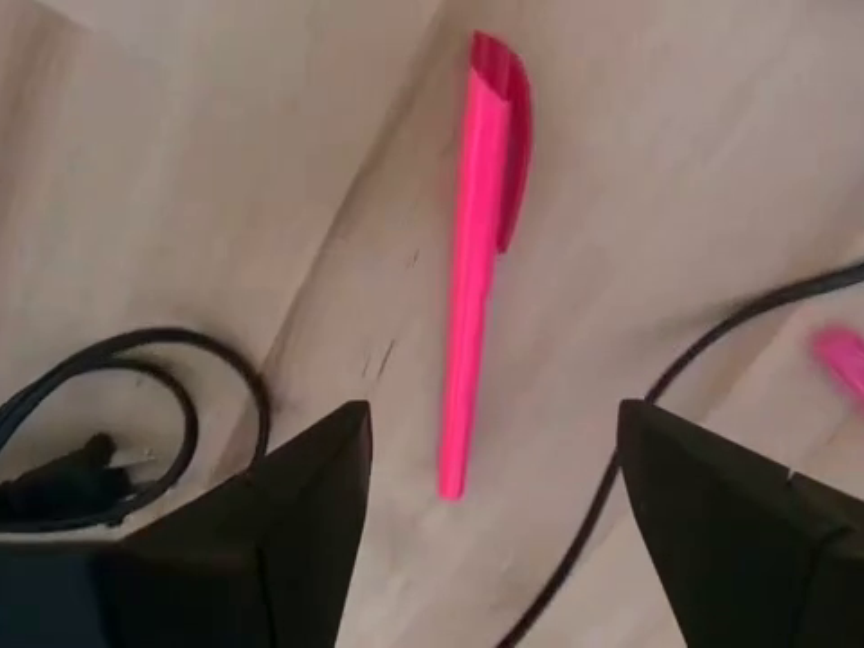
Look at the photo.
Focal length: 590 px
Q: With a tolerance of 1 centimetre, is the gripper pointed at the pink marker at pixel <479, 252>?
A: nope
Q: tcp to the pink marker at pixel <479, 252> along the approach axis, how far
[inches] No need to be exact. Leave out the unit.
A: 2
